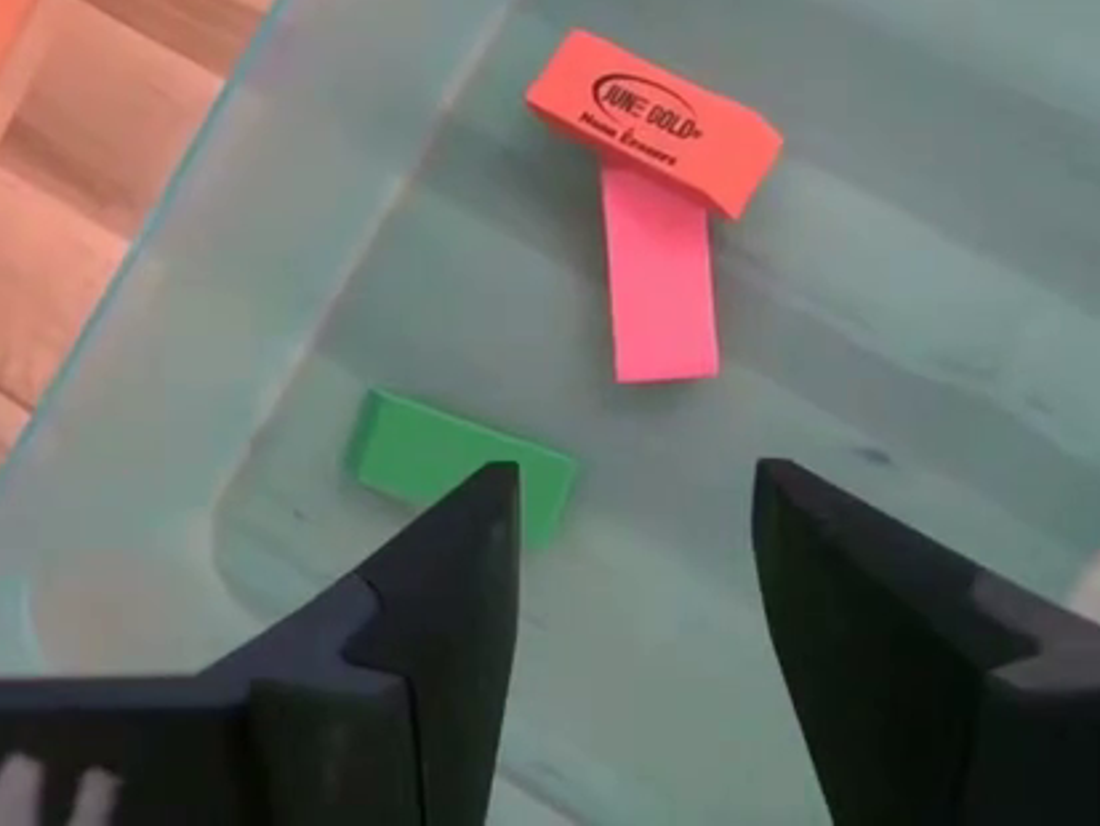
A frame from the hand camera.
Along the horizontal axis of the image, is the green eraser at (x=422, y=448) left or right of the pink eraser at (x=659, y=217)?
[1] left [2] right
1
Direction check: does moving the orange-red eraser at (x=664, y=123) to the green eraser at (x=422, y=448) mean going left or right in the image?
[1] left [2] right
1
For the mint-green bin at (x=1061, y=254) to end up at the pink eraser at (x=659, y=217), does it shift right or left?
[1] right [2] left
2
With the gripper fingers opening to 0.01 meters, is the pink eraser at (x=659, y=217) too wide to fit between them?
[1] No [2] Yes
2
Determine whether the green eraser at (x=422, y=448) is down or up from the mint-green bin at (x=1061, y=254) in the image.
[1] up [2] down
2
